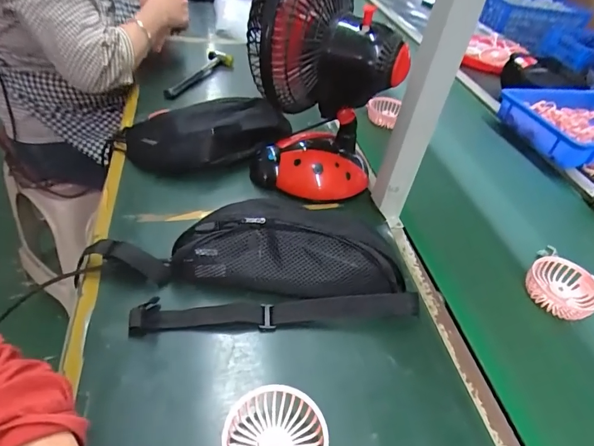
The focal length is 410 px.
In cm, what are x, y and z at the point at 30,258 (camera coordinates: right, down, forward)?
(-80.9, 10.7, 123.4)

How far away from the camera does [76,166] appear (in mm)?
936

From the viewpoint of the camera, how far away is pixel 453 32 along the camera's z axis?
442mm

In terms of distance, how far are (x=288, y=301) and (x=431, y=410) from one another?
0.19 metres

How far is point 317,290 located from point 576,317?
335mm

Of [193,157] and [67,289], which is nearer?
[193,157]

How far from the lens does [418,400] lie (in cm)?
41.9

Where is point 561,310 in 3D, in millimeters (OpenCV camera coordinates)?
(338, 112, 519)

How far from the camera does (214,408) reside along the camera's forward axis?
391mm

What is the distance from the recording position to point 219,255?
1.565 ft

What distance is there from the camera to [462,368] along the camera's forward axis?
1.475 feet

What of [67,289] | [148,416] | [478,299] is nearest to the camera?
[148,416]

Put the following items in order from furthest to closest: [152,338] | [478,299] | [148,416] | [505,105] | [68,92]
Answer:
[505,105] → [68,92] → [478,299] → [152,338] → [148,416]

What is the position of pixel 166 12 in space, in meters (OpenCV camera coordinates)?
(-0.278, -0.447, 0.864)

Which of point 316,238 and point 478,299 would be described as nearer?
point 316,238

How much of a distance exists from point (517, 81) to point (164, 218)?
96.9 cm

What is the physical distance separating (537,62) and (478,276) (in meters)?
0.73

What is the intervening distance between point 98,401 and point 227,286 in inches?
6.68

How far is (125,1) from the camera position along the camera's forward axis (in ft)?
2.68

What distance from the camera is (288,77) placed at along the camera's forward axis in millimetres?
518

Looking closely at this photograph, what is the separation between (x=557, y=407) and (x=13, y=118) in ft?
3.60

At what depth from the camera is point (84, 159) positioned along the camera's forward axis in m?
0.91

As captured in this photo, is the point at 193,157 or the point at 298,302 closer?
the point at 298,302
